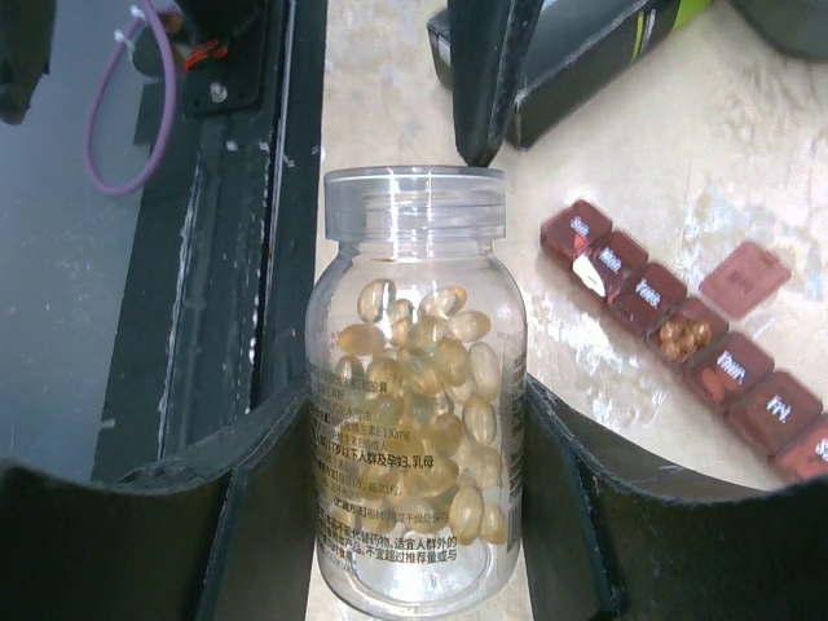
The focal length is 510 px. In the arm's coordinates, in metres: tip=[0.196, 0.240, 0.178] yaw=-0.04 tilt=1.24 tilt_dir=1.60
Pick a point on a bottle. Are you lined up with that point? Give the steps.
Bottle: at (415, 330)
Where the gripper would land, going straight down: (419, 379)
Gap right in the image ~ 0.010 m
Gap up in the image ~ -0.002 m
Image right, in the arm's axes = (cos(yaw), sin(yaw)) = (cos(-0.04), sin(-0.04)) = (0.999, -0.040)
Image up, in the arm's axes = (-sin(yaw), cos(yaw)) = (0.040, 0.999)
Move = gap right * image right + gap up * image up = 0.010 * (0.999, -0.040) + (-0.002) * (0.040, 0.999) = (0.010, -0.002) m
Target = tip + move = (0.196, 0.240) + (0.010, -0.002) = (0.206, 0.238) m
Length of the move = sqrt(0.010**2 + (-0.002)**2) = 0.010 m
Lined up (within 0.02 m)? 0.010 < 0.02, so yes
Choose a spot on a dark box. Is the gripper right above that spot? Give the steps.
Dark box: at (588, 39)
Where the gripper would land, going straight down: (419, 379)
Gap right in the image ~ 0.084 m
Gap up in the image ~ 0.238 m
Image right, in the arm's axes = (cos(yaw), sin(yaw)) = (cos(-0.04), sin(-0.04)) = (0.999, -0.040)
Image up, in the arm's axes = (-sin(yaw), cos(yaw)) = (0.040, 0.999)
Move = gap right * image right + gap up * image up = 0.084 * (0.999, -0.040) + 0.238 * (0.040, 0.999) = (0.093, 0.234) m
Target = tip + move = (0.196, 0.240) + (0.093, 0.234) = (0.289, 0.474) m
Length of the move = sqrt(0.093**2 + 0.234**2) = 0.252 m
Lined up (within 0.02 m)? 0.252 >= 0.02, so no
